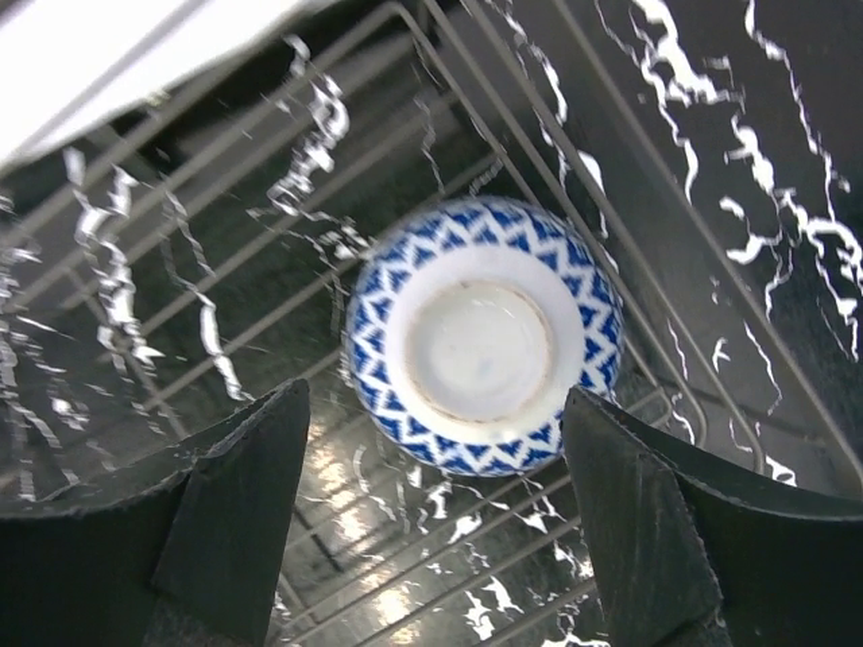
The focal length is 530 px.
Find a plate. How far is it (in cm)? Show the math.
Position in the image: (483, 310)
Opposite edges: (394, 441), (568, 225)
Size in the image = √((568 − 394)² + (441 − 225)²) = 277 px
Real size ≈ 9.9 cm
Distance = focal length × real size ÷ size in the image = 530 × 9.9 ÷ 277 = 18.9 cm
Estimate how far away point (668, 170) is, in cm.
23.7
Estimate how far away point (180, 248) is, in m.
0.26
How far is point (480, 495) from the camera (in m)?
0.26
